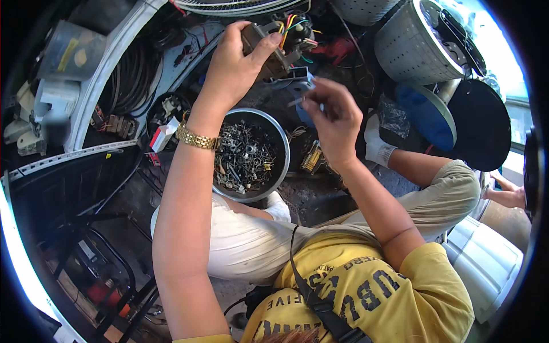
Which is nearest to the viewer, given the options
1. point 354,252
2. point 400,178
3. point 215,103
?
point 215,103

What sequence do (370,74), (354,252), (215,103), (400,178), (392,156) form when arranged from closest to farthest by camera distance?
(215,103) < (354,252) < (392,156) < (370,74) < (400,178)

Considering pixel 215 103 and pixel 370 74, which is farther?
pixel 370 74

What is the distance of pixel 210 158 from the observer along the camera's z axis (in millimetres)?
192

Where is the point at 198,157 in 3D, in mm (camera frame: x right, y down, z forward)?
(-73, -15, 176)

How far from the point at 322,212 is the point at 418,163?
430 millimetres

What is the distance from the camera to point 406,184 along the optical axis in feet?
2.037

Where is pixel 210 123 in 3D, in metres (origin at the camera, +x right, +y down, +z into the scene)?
(-0.060, -0.050, 0.173)

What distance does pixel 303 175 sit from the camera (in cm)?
63.8

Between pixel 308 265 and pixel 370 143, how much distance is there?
0.430 m

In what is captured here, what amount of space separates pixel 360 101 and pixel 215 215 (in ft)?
2.132

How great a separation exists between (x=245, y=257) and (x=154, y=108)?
594 mm

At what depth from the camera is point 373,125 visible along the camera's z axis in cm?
52.1

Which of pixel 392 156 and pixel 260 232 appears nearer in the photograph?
pixel 260 232

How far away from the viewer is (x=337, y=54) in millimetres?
486

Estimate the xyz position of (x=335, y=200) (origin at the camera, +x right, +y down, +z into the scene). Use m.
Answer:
(0.273, 0.113, 0.671)

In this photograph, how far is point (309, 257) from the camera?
306 mm

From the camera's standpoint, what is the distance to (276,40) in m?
0.168

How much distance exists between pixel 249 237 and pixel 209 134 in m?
0.200

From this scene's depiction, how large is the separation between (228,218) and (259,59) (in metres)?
0.239

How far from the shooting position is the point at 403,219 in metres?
0.245

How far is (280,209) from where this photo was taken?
549mm
